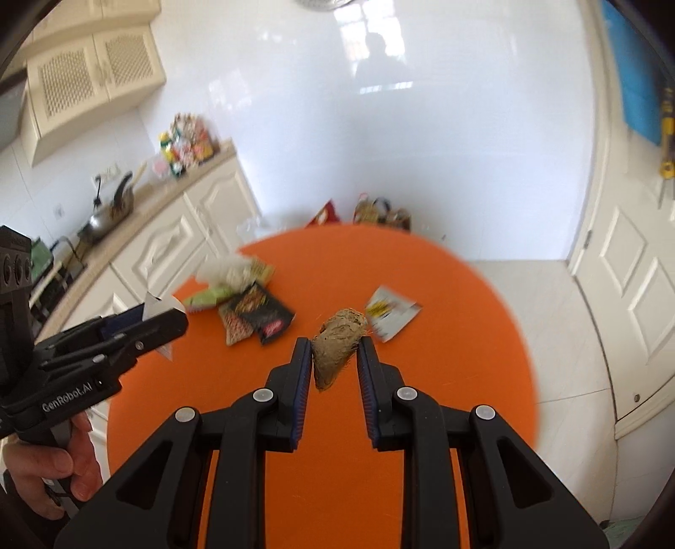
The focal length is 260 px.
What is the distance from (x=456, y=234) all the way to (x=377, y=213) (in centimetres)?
43.2

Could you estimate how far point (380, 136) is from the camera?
97.5cm

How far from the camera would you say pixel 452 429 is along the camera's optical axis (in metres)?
0.066

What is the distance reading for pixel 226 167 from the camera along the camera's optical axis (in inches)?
43.95

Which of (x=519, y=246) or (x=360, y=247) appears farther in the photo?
(x=519, y=246)

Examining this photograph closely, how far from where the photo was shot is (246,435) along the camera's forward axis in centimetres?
6.1

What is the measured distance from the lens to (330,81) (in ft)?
2.760

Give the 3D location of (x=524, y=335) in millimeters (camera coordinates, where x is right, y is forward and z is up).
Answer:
(850, 891, -249)

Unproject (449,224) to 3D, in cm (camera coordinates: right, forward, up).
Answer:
(59.3, 118.3, 27.1)

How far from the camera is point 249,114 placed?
39.55 inches

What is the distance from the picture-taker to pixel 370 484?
16.2 centimetres

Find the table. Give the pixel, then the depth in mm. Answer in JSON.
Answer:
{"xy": [456, 304], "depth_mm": 273}

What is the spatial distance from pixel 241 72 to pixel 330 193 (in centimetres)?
75.8

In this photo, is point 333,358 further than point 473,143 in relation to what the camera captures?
No

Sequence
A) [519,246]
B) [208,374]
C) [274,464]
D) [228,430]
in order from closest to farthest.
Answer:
1. [228,430]
2. [274,464]
3. [208,374]
4. [519,246]

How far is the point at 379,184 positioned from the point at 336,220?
286 millimetres

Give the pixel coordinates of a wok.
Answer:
[106,216]

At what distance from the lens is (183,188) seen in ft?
2.904

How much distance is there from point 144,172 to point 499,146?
5.928 ft
